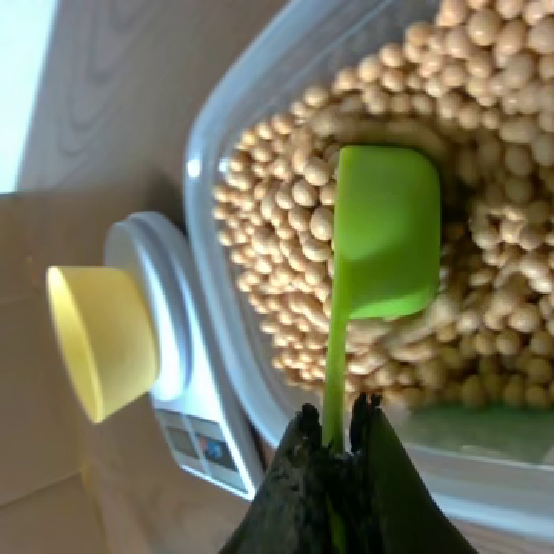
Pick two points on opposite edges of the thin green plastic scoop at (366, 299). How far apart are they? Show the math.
Actual size ≈ 2.2 cm
Edge pixels: (333, 297), (428, 303)
Size in the image = sqrt((428 - 333)^2 + (303 - 297)^2) = 95 px
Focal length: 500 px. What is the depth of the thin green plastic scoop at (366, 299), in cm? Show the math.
Depth = focal length * actual size / size in the image = 500 * 2.2 / 95 = 11.6 cm
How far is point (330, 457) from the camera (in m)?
0.080
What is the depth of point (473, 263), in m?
0.116
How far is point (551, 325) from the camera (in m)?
0.103
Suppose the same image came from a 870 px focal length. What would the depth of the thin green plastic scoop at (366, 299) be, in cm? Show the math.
Depth = focal length * actual size / size in the image = 870 * 2.2 / 95 = 20.1 cm
